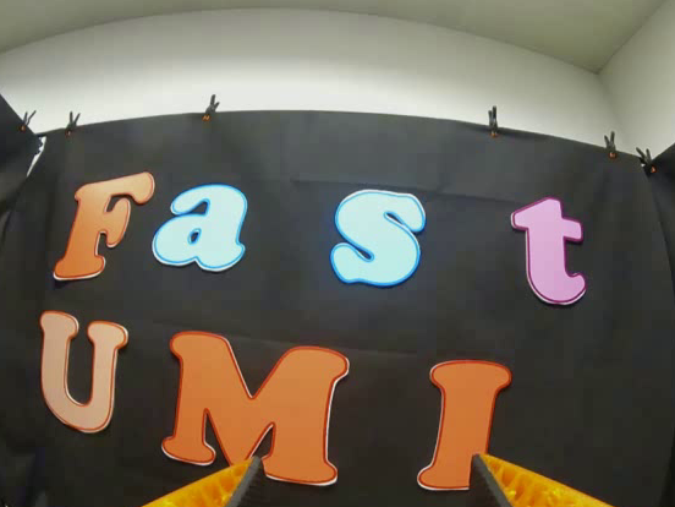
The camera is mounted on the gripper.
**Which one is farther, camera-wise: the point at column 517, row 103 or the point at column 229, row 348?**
the point at column 517, row 103

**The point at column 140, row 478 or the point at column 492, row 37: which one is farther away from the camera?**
the point at column 492, row 37

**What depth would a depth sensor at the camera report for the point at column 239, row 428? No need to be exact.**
679 mm

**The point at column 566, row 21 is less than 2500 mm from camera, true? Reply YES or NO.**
YES

